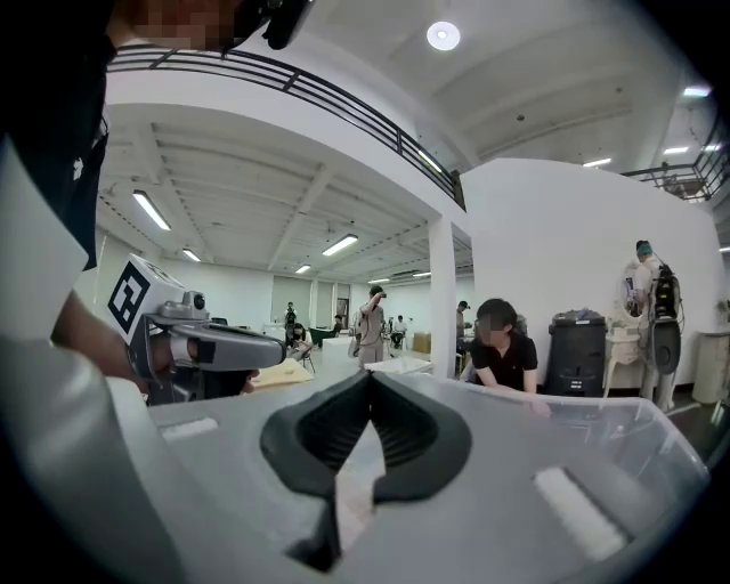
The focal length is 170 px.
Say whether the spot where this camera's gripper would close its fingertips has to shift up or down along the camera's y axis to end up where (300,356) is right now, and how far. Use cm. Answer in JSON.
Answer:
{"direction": "down", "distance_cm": 133.6}

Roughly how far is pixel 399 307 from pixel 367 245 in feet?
9.072

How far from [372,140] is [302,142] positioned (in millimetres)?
720

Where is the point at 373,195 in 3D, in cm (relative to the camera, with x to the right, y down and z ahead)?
(6.0, -120.9, 211.2)

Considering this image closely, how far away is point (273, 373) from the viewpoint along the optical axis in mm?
1552

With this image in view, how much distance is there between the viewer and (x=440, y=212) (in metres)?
2.028

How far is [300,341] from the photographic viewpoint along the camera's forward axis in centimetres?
331.8

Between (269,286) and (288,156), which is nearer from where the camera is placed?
(288,156)

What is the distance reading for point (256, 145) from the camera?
1.181m

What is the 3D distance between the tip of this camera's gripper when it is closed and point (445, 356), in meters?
2.081

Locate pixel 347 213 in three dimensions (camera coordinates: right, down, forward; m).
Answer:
(-0.341, -1.159, 2.580)

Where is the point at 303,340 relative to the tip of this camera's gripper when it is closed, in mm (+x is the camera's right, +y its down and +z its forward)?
(-1337, 1046, 3250)

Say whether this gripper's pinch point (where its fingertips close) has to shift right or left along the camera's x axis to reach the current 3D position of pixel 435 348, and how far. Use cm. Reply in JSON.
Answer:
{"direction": "right", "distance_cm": 80.4}

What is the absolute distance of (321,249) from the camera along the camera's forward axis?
13.454 feet

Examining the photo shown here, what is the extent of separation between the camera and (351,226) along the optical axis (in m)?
2.983

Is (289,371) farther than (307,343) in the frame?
No

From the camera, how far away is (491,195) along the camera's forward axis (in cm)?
229.9

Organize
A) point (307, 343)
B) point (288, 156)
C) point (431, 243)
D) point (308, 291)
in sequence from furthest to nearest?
point (308, 291) → point (307, 343) → point (431, 243) → point (288, 156)

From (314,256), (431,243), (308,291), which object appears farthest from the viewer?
(308,291)

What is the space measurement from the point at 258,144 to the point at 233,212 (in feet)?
5.189

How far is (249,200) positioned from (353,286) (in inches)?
169.39

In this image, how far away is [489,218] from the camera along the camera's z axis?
7.628ft

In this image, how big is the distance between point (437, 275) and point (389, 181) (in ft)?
3.992

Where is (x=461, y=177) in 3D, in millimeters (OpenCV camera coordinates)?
(1762, -2102, 2734)

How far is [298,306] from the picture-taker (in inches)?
225.18

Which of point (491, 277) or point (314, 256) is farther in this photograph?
point (314, 256)

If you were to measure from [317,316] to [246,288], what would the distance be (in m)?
2.507
